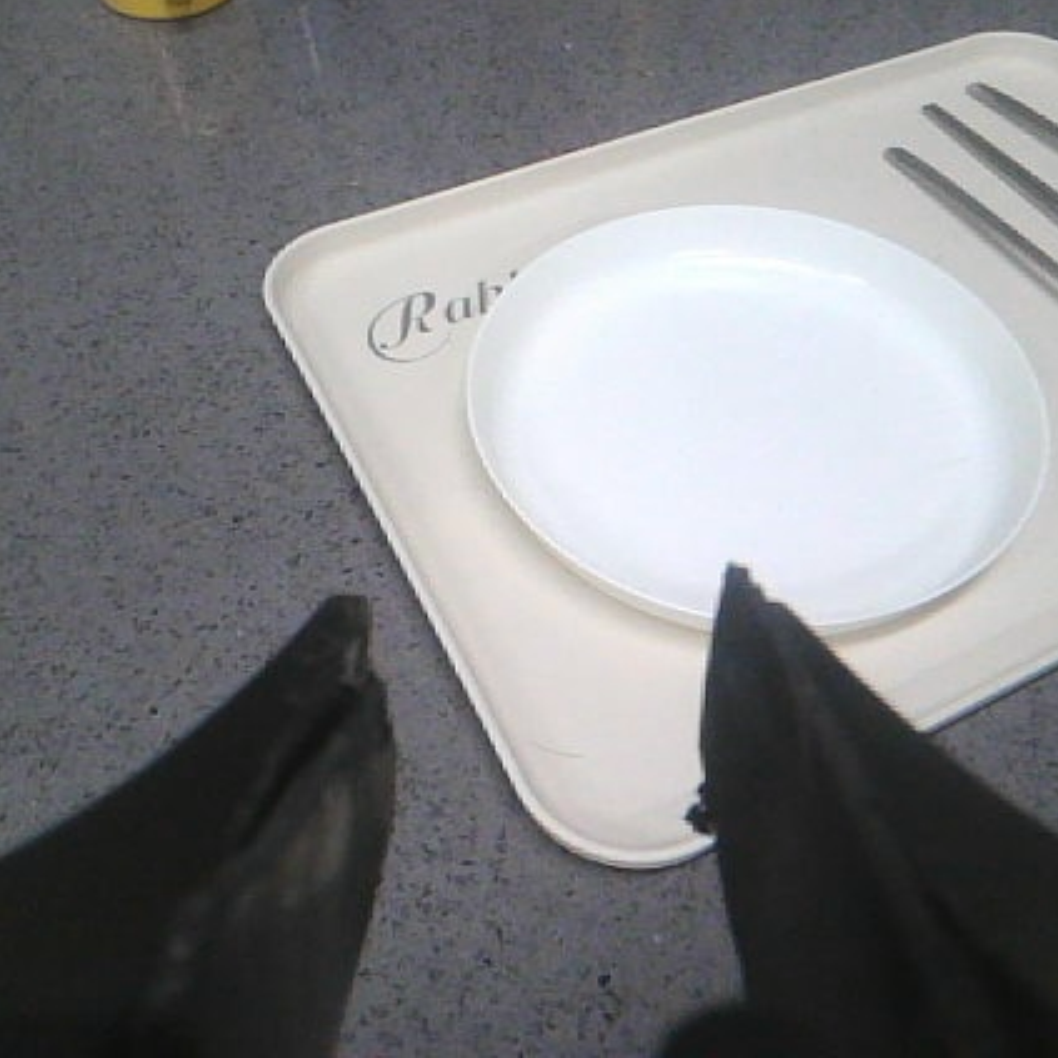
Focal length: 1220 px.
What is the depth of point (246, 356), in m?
0.426
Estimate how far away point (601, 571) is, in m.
0.358
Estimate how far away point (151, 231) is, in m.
0.472
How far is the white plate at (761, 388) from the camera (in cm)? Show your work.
True size ≈ 18.3 cm
Edge pixels: (470, 406), (1047, 426)
Size in pixels = sqrt((1047 - 470)^2 + (426 - 406)^2) = 577 px
Distance = focal length * true size / size in pixels = 1220 * 18.3 / 577 = 38.7 cm
